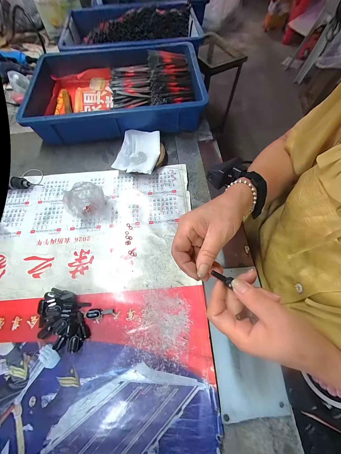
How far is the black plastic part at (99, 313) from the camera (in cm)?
29.2
